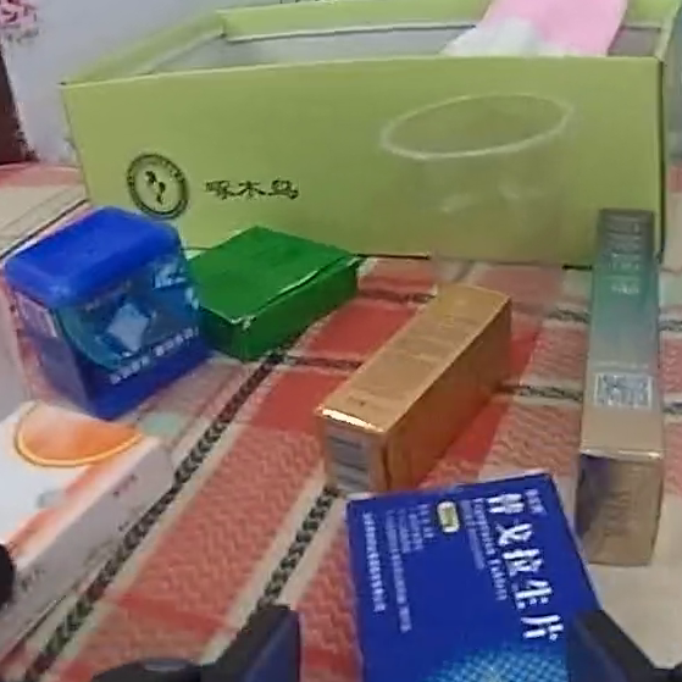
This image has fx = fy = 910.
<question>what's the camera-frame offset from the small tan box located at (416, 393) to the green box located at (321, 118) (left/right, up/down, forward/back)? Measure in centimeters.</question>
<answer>left: 4.1 centimeters / up: 11.4 centimeters / forward: 10.2 centimeters</answer>
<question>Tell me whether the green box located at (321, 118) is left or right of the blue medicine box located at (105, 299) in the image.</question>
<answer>right</answer>
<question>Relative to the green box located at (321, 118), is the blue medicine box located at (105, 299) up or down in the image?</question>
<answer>down</answer>
